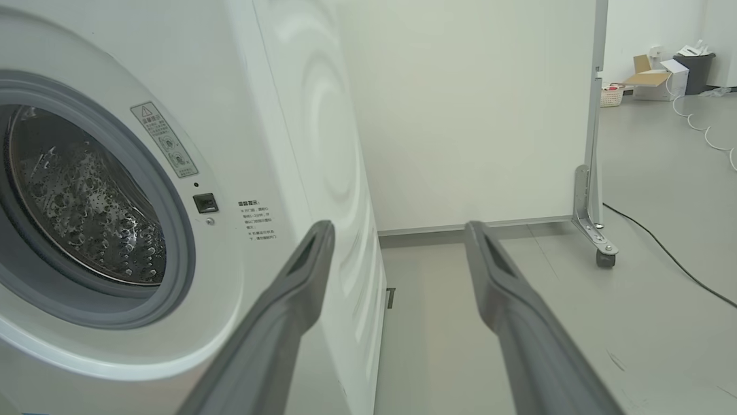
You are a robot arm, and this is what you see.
**Pixel (551, 262) vs pixel (649, 401): is the first one nearer the camera?**
no

**Tell me if pixel (31, 399) is beyond 40 centimetres from the camera.**
yes

**How far from the camera would you say pixel (693, 235) is in centimetres? No need to be exact. Spell it out.**
eighty-four centimetres

**How far is pixel (675, 235) from me, looking through this camera in centimetres? No need to be exact. Spell it out.**
eighty-five centimetres

**Is it pixel (85, 45) or pixel (735, 235) that's closer to the camera?**
pixel (85, 45)

**Tell me the distance between pixel (735, 235) and pixel (675, 235). Use centimetres. No need to be exact. Spell it out.**
fourteen centimetres

